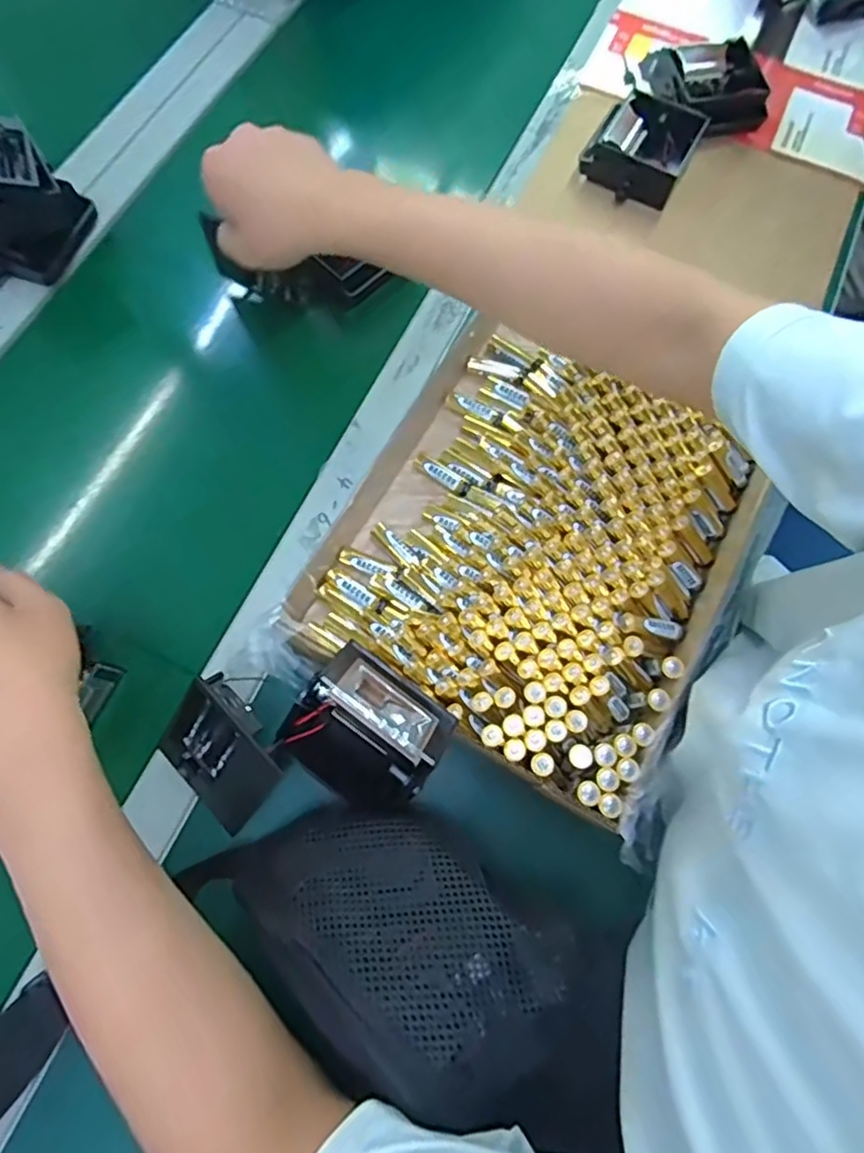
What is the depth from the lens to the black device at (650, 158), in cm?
58.4
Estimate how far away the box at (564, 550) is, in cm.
45.2
